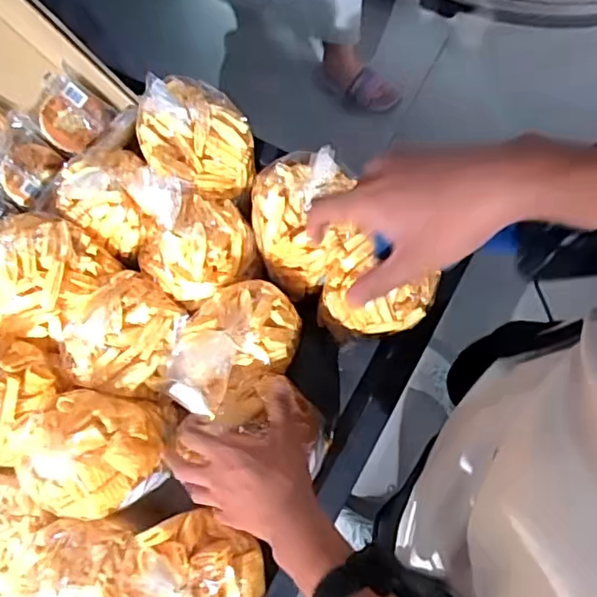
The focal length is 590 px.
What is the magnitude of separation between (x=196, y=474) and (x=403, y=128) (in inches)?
61.81

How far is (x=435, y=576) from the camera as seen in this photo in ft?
1.620

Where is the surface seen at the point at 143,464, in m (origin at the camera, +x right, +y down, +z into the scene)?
(-0.155, 0.166, 0.587)

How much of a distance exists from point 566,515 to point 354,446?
1.287 ft

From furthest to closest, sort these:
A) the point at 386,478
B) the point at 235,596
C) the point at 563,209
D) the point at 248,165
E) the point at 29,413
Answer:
the point at 386,478, the point at 248,165, the point at 29,413, the point at 235,596, the point at 563,209

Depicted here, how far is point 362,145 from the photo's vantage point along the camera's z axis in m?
1.835

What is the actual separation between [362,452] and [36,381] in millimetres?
355

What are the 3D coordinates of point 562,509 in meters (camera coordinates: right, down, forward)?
(0.129, 0.103, 0.287)

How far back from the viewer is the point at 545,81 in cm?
191.1

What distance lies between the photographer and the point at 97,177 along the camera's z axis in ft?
2.002

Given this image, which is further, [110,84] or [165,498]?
[110,84]

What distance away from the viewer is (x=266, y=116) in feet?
5.580

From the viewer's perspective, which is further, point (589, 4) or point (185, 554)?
point (589, 4)

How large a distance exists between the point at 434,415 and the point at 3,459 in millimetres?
963

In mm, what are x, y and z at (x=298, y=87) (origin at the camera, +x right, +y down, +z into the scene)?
(-1, -601, 1674)

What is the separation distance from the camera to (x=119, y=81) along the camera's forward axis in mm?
733

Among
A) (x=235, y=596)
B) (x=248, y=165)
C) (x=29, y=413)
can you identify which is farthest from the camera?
(x=248, y=165)

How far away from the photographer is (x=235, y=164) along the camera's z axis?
2.241 feet

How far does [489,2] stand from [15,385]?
161.3 centimetres

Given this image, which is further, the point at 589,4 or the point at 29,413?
the point at 589,4

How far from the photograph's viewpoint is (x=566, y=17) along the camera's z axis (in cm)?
165.3

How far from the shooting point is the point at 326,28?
1.403 metres

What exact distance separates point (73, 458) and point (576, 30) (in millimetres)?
1799
